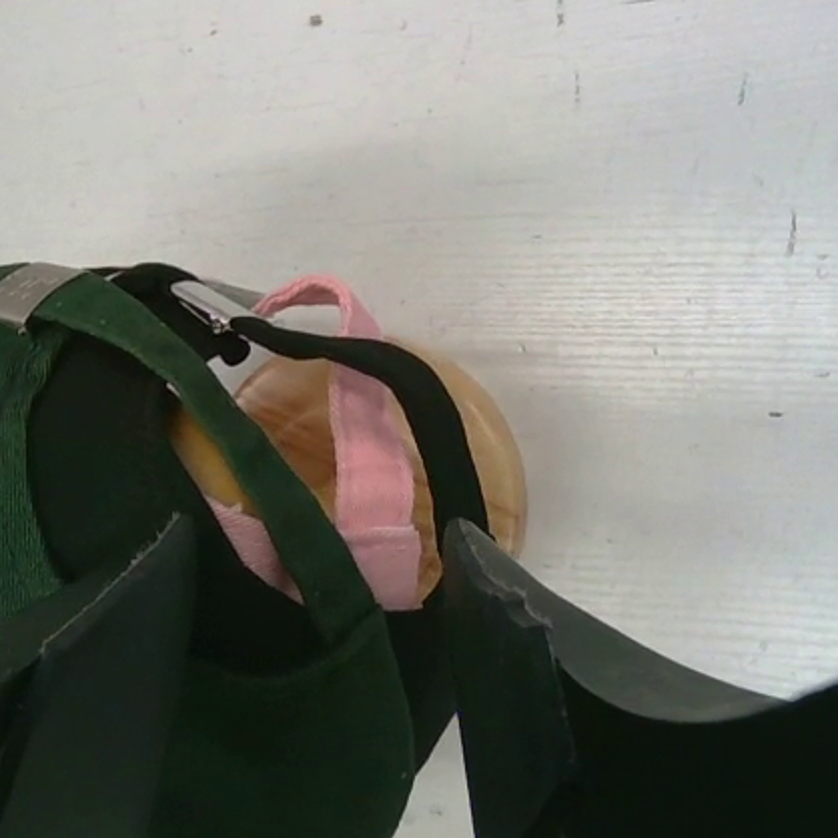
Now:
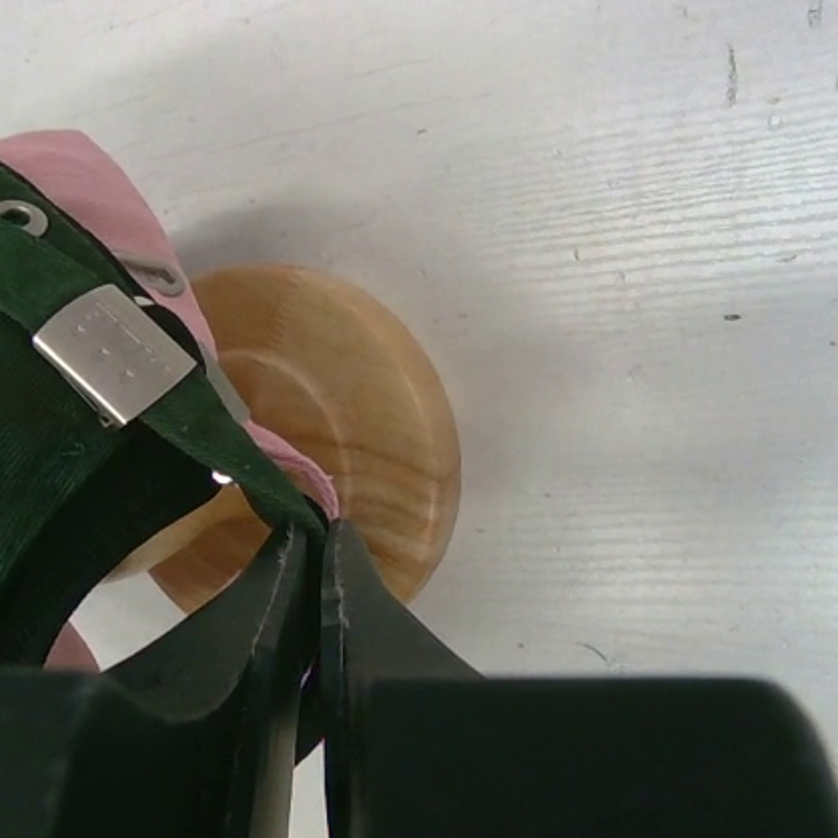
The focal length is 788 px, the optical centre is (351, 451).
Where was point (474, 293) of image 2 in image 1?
[566, 371]
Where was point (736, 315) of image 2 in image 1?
[779, 413]
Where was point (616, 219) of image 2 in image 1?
[691, 327]
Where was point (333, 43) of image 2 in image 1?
[470, 155]
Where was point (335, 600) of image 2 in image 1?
on the gripper
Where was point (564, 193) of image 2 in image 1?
[651, 302]
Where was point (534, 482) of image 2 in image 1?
[598, 529]
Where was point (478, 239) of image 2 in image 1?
[574, 328]
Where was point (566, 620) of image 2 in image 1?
hidden
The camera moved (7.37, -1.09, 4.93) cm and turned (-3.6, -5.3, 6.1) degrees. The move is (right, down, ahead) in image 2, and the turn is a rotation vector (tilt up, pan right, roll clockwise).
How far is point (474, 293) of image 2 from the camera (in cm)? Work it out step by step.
In image 1: (566, 371)
Lens distortion: small
With the camera's turn undone = (566, 371) rotated by (3.6, 5.3, -6.1) degrees = (636, 290)
Disparity in x = 636 - 474 = 162 px
Pixels from centre = 636 - 351 = 285 px
Depth = (focal length * move right - pixels from centre * move ahead) / disparity = (788 * 7.37 - 285 * 4.93) / 162 = (5807.56 - 1405.05) / 162 = 4402.51 / 162 = 27.2 cm
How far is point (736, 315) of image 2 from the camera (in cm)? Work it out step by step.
In image 1: (779, 413)
Lens distortion: small
With the camera's turn undone = (779, 413) rotated by (3.6, 5.3, -6.1) degrees = (872, 307)
Disparity in x = 872 - 736 = 136 px
Pixels from centre = 872 - 351 = 521 px
Depth = (focal length * move right - pixels from centre * move ahead) / disparity = (788 * 7.37 - 521 * 4.93) / 136 = (5807.56 - 2568.53) / 136 = 3239.03 / 136 = 23.8 cm
